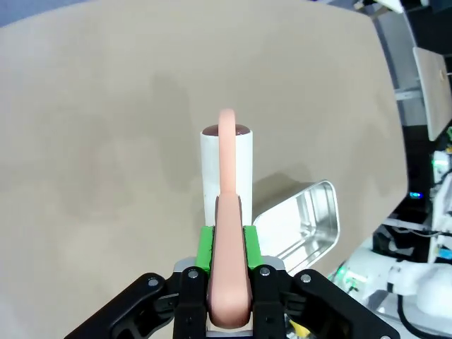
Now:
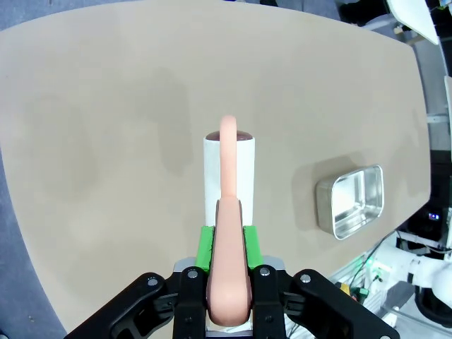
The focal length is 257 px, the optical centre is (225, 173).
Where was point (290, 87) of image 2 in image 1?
[178, 95]
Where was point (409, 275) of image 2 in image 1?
[389, 284]
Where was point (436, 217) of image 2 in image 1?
[418, 195]
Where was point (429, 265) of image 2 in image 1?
[411, 272]
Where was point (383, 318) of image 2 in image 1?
hidden
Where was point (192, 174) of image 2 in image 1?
[52, 240]
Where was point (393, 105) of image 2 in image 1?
[349, 91]
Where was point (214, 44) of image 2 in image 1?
[60, 62]
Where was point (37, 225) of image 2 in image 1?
out of view
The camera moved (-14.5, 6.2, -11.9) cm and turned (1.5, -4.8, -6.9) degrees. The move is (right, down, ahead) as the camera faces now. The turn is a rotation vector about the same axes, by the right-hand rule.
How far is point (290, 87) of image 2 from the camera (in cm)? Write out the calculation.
In image 1: (178, 95)
Lens distortion: too large to triangulate
Depth ≈ 45.4 cm
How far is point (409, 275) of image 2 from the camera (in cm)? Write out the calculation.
In image 1: (389, 284)
Lens distortion: too large to triangulate
Depth ≈ 69.6 cm
